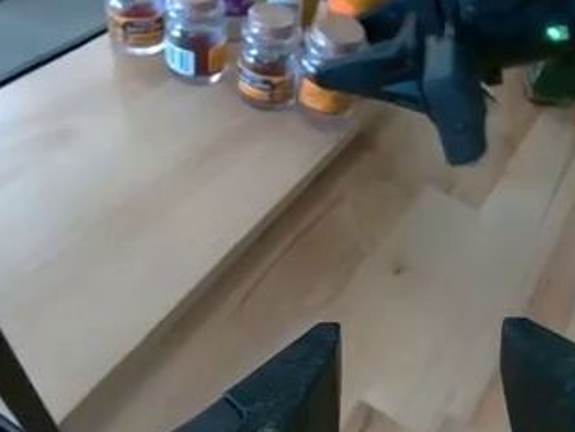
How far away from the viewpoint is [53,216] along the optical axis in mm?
336

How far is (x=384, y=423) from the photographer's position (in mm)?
312

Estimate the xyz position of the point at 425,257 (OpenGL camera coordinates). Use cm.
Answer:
(9.2, -2.8, -39.4)

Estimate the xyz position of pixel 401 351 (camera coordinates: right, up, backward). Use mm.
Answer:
(66, -79, -343)

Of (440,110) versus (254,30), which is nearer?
(440,110)

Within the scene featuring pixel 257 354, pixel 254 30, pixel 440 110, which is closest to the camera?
pixel 440 110

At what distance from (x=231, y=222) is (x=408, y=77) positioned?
12.6 centimetres

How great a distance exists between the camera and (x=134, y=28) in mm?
432

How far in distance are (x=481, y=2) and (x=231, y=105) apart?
0.182 metres

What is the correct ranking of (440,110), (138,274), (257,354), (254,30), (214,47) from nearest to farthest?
1. (440,110)
2. (138,274)
3. (257,354)
4. (254,30)
5. (214,47)

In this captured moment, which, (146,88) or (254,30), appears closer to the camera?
(254,30)

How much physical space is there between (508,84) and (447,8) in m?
0.265

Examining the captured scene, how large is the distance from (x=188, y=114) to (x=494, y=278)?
8.93 inches

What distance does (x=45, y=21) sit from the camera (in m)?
2.037

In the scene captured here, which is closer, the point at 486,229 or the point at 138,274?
the point at 138,274

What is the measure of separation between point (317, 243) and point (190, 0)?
0.560 ft

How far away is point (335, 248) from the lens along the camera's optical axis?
39.4 cm

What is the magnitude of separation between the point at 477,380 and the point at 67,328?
21.7 centimetres

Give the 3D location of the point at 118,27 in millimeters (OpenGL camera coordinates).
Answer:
(-114, 128, -433)

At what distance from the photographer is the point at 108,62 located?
17.17 inches

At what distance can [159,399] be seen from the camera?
315mm

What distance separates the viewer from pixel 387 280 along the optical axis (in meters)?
0.379

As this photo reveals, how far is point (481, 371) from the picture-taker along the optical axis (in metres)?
0.337
